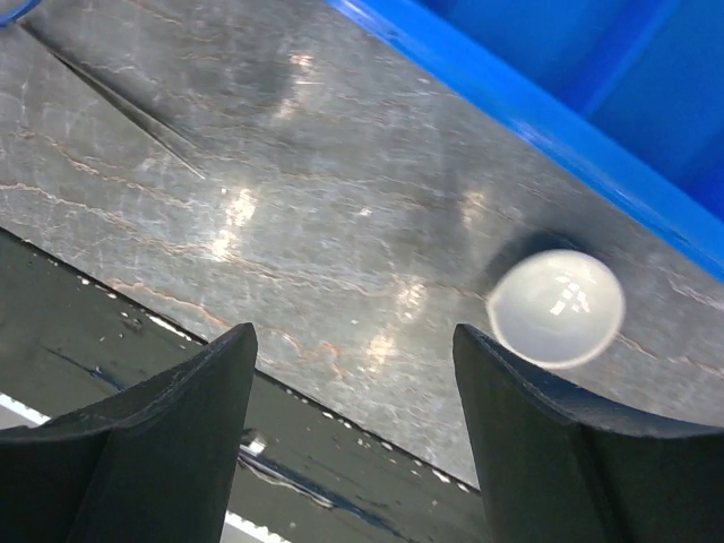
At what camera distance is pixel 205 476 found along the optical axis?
10.0 cm

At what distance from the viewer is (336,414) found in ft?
0.947

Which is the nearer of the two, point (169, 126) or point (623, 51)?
point (623, 51)

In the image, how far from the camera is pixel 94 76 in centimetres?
23.8

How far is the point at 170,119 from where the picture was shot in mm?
241

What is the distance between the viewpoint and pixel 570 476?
6.8 cm

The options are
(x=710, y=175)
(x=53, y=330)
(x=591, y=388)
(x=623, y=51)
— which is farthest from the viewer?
(x=53, y=330)

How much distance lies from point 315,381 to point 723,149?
0.251m

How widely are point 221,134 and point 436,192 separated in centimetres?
12.1

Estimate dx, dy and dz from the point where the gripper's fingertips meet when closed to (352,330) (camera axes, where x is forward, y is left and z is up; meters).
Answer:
(0.119, 0.003, -0.015)

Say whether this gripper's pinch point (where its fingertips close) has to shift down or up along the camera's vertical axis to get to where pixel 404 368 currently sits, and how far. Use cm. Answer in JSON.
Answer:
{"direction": "down", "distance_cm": 3.8}

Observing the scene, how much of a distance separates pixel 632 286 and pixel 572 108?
4.59 inches

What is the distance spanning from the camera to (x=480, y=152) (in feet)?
0.750

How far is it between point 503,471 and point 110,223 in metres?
0.257

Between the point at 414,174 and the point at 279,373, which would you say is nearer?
the point at 414,174

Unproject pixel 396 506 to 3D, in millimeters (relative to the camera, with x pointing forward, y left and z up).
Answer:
(304, -25, -161)

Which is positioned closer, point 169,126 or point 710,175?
point 710,175

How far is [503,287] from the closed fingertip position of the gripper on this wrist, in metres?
0.110

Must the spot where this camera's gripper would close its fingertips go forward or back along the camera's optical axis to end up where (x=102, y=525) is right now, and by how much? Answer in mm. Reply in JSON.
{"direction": "back", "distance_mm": 86}

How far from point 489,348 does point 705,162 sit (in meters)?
0.181

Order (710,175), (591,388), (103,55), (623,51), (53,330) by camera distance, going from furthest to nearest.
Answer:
(53,330), (591,388), (103,55), (710,175), (623,51)

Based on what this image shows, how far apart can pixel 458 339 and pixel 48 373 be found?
0.973 feet

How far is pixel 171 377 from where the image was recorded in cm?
9.8

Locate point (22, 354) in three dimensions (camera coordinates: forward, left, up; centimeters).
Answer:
(29.8, 23.0, -5.6)

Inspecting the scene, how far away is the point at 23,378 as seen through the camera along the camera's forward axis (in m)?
0.304

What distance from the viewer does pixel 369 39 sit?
218mm

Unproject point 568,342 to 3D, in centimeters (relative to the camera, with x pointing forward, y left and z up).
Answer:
(23.5, -11.1, -3.7)
